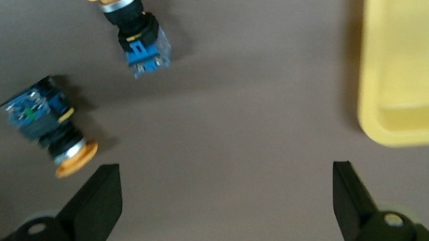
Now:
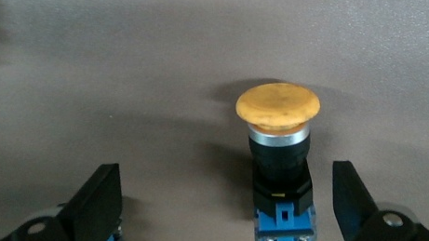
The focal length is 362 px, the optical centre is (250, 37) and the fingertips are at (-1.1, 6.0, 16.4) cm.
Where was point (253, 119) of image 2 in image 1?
out of view
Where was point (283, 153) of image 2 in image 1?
[121, 12]
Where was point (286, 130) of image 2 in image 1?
out of view
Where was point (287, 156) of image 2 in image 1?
[124, 14]
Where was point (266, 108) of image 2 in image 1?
out of view
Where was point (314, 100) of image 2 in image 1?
out of view
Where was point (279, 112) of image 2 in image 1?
out of view
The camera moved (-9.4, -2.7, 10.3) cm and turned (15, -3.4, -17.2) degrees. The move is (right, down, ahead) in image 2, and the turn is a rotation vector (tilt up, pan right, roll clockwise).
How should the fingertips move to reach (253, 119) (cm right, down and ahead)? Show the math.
Match in image 1: out of view, so can't triangulate
Depth by eye ≈ 15.9 cm
Right of the camera = (x - centre x) * depth / focal length = (253 - 250) * 15.9 / 362 = 0.1 cm
Down from the camera = (y - centre y) * depth / focal length = (119 - 37) * 15.9 / 362 = 3.6 cm
From the fingertips = (right, down, depth) - fingertips = (0.1, 3.6, 15.9) - (-1.1, 6.0, 16.4) = (1.2, -2.4, -0.5) cm
Between the fingers? no
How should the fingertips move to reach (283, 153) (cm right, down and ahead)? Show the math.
Match in image 1: (121, 12)
Lens distortion: small
Corrected for the turn = (121, 12) rotated by (-15, 3.4, 17.2) degrees = (143, 72)
Parallax in x = 143 - 283 = -140 px
Pixels from centre = 143 - 250 = -107 px
Depth = (focal length * move right - pixels from centre * move ahead) / parallax = (362 * (-9.4) - (-107) * 10.3) / (-140) = (-3402.8 - (-1102.1)) / (-140) = -2300.7 / (-140) = 16.4 cm
Right of the camera = (x - centre x) * depth / focal length = (283 - 250) * 16.4 / 362 = 1.5 cm
Down from the camera = (y - centre y) * depth / focal length = (153 - 37) * 16.4 / 362 = 5.3 cm
From the fingertips = (right, down, depth) - fingertips = (1.5, 5.3, 16.4) - (-1.1, 6.0, 16.4) = (2.6, -0.7, 0.0) cm
Between the fingers? maybe
